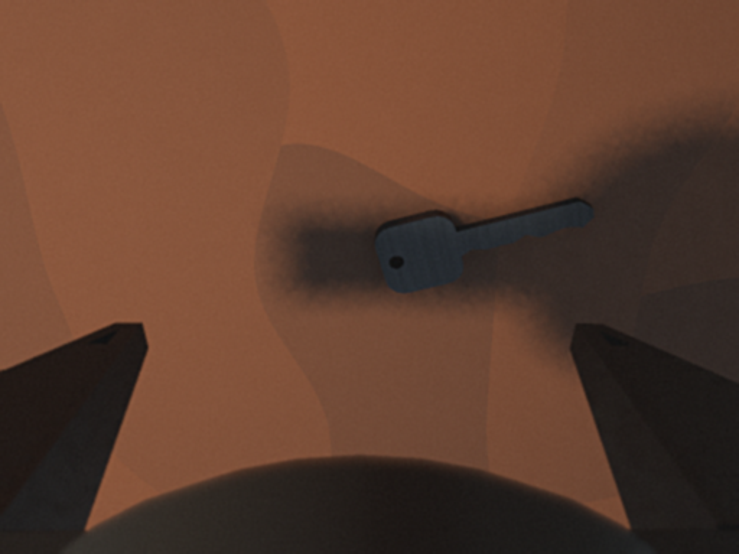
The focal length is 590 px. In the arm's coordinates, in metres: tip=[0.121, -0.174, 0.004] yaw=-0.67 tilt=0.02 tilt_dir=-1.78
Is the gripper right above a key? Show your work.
Key: pixel (448, 243)
Where the gripper would land: (359, 207)
Error right in the picture ~ 0.022 m
Error up in the picture ~ -0.008 m
Picture right, in the arm's axes = (cos(yaw), sin(yaw)) = (cos(-0.67), sin(-0.67)) = (0.784, -0.621)
Picture up, in the arm's axes = (-sin(yaw), cos(yaw)) = (0.621, 0.784)
Move = error right * picture right + error up * picture up = 0.022 * (0.784, -0.621) + (-0.008) * (0.621, 0.784) = (0.012, -0.020) m
Target = tip + move = (0.121, -0.174) + (0.012, -0.020) = (0.133, -0.194) m
Distance to move = sqrt(0.012**2 + (-0.020)**2) = 0.023 m
Lined up (within 0.02 m)? 0.023 >= 0.02, so no
